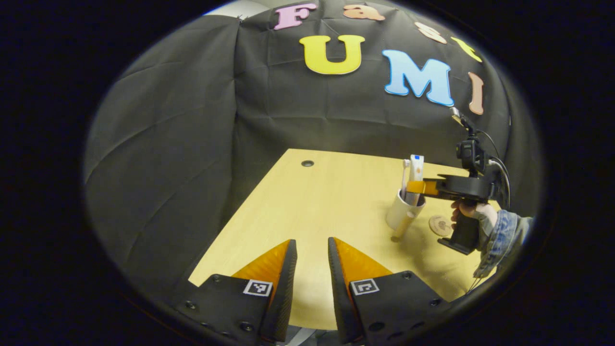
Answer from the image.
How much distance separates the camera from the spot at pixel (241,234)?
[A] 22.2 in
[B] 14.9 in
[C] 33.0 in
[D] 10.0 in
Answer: B
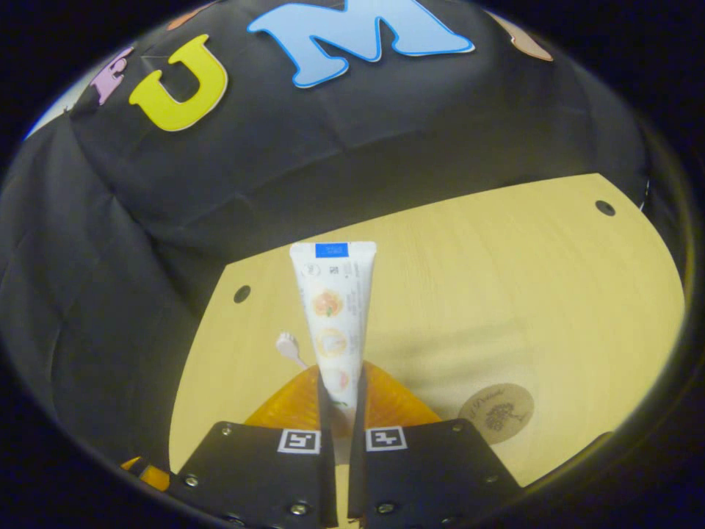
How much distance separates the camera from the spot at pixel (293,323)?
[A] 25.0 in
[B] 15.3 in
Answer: B
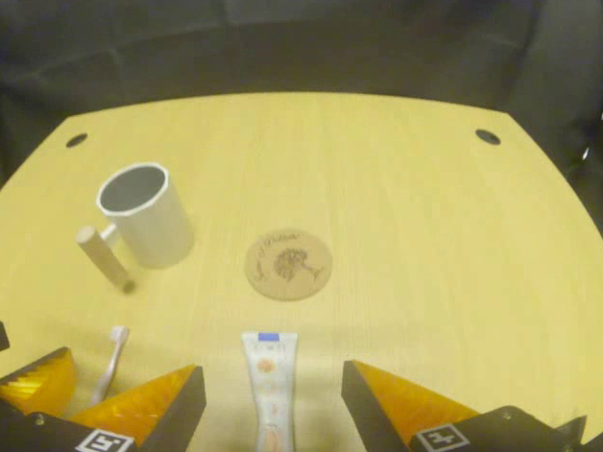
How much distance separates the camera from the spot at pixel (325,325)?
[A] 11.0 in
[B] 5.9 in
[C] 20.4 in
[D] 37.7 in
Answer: A
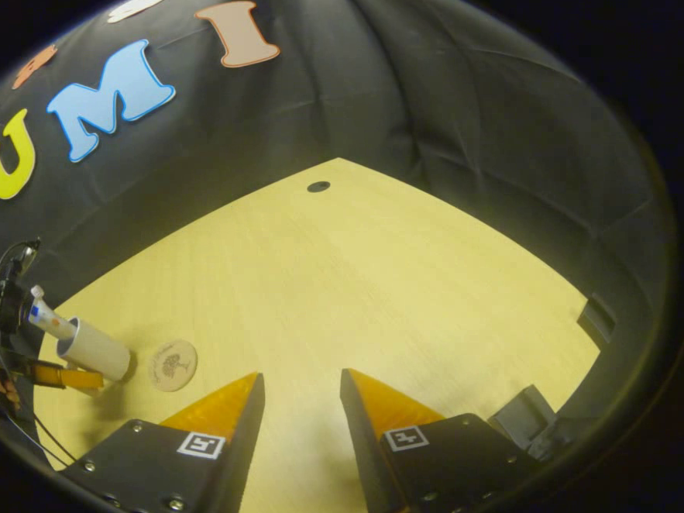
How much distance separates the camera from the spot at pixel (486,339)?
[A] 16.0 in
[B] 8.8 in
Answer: B
